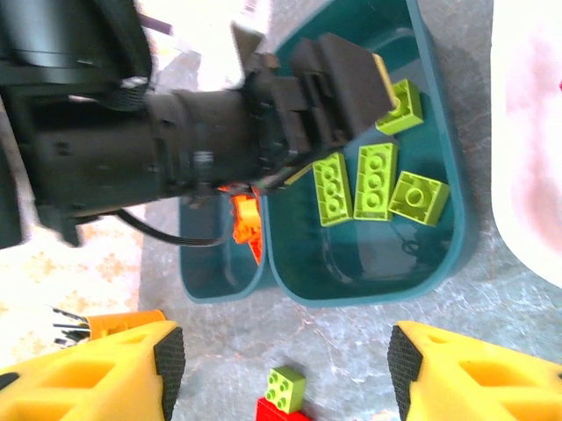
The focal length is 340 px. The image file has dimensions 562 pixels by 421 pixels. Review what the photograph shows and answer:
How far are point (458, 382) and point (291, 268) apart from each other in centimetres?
24.0

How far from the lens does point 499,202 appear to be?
173mm

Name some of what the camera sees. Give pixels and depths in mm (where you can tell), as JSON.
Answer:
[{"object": "orange brick", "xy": [246, 215], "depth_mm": 388}, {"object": "table", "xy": [351, 338], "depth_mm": 304}, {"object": "teal bin", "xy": [464, 237], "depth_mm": 185}, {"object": "red brick", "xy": [272, 412]}, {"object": "loose yellow-green brick", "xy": [285, 386], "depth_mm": 325}]

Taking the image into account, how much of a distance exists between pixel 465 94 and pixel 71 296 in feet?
2.30

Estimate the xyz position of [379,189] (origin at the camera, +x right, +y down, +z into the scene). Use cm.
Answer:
(7.9, -1.5, 28.6)

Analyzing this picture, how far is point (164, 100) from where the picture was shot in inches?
6.54

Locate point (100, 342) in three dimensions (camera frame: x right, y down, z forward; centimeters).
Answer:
(-4.1, 3.0, 7.6)

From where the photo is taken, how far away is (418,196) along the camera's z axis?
0.25m

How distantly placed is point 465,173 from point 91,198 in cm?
22.7

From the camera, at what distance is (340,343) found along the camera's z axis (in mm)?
312

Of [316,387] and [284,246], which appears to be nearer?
[284,246]

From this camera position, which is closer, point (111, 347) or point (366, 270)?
point (111, 347)

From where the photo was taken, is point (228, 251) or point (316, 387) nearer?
point (316, 387)

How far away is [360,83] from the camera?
18.4 centimetres

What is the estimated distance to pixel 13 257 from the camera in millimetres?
584

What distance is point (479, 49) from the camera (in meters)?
0.25

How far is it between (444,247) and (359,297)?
0.255 ft

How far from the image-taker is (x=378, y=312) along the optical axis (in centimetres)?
28.8
